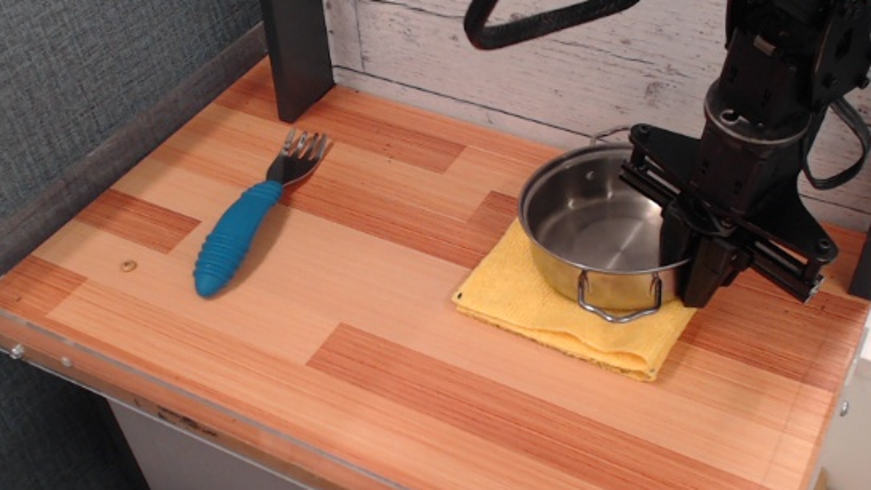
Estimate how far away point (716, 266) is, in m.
0.419
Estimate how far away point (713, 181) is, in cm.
39.7
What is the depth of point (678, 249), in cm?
43.1
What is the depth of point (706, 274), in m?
0.427
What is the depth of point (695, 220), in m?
0.421
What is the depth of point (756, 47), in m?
0.346
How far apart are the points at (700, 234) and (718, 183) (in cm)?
4.6
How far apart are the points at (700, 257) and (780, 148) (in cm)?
10.2
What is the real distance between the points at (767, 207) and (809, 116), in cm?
4.6
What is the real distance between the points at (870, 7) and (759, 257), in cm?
11.8
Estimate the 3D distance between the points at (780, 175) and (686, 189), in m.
0.040
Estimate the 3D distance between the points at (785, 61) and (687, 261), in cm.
12.9
